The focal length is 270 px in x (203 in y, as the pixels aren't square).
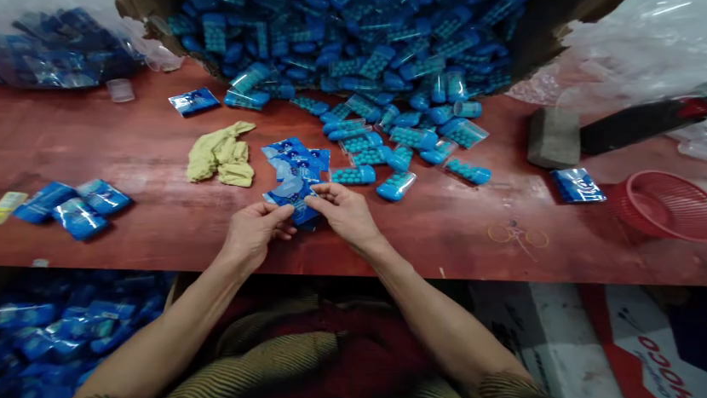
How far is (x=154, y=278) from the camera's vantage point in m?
0.468

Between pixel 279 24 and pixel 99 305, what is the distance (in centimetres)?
68.8

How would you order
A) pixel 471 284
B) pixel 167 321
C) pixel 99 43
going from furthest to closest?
1. pixel 471 284
2. pixel 99 43
3. pixel 167 321

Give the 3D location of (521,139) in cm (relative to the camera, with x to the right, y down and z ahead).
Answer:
(29.9, -14.7, 52.9)

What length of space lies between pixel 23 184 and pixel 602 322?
1315mm

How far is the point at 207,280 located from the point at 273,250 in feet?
0.353

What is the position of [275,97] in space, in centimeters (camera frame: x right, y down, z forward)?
(-13.9, -23.9, 43.6)

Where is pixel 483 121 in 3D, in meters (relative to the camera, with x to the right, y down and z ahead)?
(0.236, -0.194, 0.526)

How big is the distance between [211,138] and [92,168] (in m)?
0.191

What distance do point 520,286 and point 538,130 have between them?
2.089 feet

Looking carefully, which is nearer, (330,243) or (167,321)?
(167,321)

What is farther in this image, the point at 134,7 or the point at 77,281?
the point at 77,281

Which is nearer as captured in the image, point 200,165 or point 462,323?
point 462,323

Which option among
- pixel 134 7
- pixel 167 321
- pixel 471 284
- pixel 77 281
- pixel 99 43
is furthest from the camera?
pixel 471 284

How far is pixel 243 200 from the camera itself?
1.224 ft

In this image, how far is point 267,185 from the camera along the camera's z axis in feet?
1.271

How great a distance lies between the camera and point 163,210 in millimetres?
344

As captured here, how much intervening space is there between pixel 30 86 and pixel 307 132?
464 mm

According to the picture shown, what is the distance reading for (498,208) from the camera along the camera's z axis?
0.463m

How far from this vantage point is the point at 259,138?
412 mm

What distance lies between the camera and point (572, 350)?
0.850 metres

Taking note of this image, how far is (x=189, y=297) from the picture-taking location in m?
0.257

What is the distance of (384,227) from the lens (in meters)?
0.404
